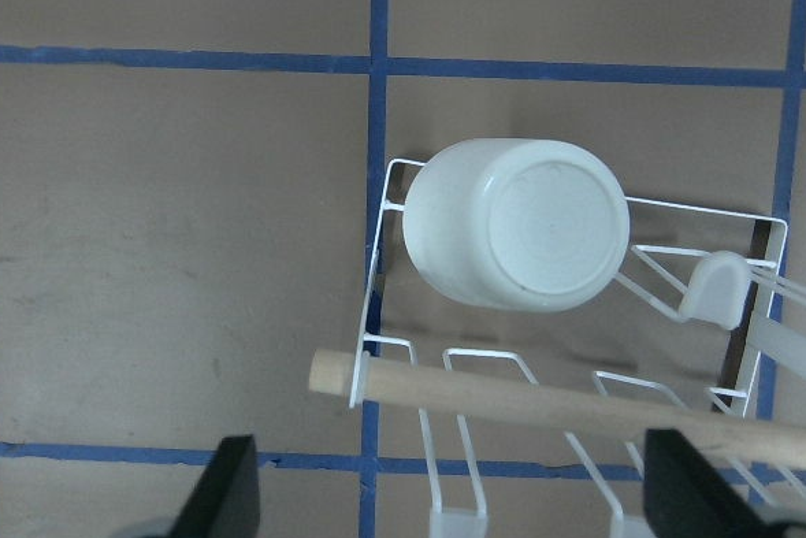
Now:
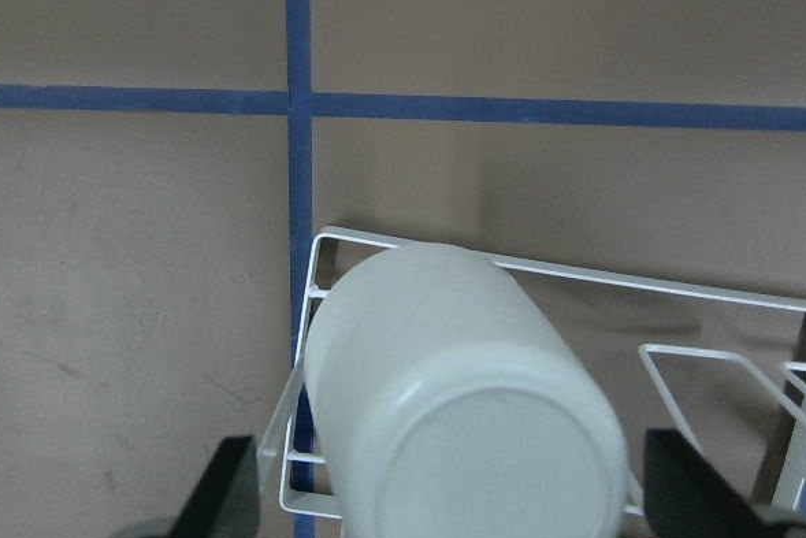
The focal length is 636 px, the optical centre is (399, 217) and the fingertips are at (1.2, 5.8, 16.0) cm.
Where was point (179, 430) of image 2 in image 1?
[275, 323]
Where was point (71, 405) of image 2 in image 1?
[190, 303]
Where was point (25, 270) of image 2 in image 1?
[160, 193]
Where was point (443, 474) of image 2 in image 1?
[524, 208]
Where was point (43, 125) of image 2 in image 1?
[183, 80]
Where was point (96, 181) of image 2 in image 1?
[221, 123]
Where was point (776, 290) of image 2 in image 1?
[733, 207]
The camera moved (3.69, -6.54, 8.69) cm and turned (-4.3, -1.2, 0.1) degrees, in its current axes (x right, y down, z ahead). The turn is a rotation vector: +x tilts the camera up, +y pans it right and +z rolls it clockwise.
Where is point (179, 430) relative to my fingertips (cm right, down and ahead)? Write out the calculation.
In image 1: (275, 323)
Lens distortion: small
With the camera's turn undone = (275, 323) rotated by (4.3, 1.2, -0.1) degrees = (290, 274)
Parallax in y = 274 - 430 = -156 px
Pixels from centre = 274 - 217 = 57 px
Depth = (focal length * move down - pixels from centre * move ahead) / parallax = (636 * (-6.54) - 57 * 8.69) / (-156) = (-4159.44 - 495.33) / (-156) = -4654.77 / (-156) = 29.8 cm
Right of the camera = (x - centre x) * depth / focal length = (179 - 399) * 29.8 / 636 = -10.3 cm
Down from the camera = (y - centre y) * depth / focal length = (430 - 217) * 29.8 / 636 = 10.0 cm
Offset = (right, down, depth) - fingertips = (-10.3, 10.0, 29.8) - (1.2, 5.8, 16.0) = (-11.5, 4.2, 13.8) cm
Between the fingers? no
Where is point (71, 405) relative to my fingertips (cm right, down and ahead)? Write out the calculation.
In image 1: (190, 303)
Lens distortion: small
With the camera's turn undone = (190, 303) rotated by (4.3, 1.2, -0.1) degrees = (206, 255)
Parallax in y = 255 - 405 = -150 px
Pixels from centre = 255 - 217 = 38 px
Depth = (focal length * move down - pixels from centre * move ahead) / parallax = (636 * (-6.54) - 38 * 8.69) / (-150) = (-4159.44 - 330.22) / (-150) = -4489.66 / (-150) = 29.9 cm
Right of the camera = (x - centre x) * depth / focal length = (71 - 399) * 29.9 / 636 = -15.4 cm
Down from the camera = (y - centre y) * depth / focal length = (405 - 217) * 29.9 / 636 = 8.8 cm
Offset = (right, down, depth) - fingertips = (-15.4, 8.8, 29.9) - (1.2, 5.8, 16.0) = (-16.6, 3.0, 13.9) cm
Between the fingers? no
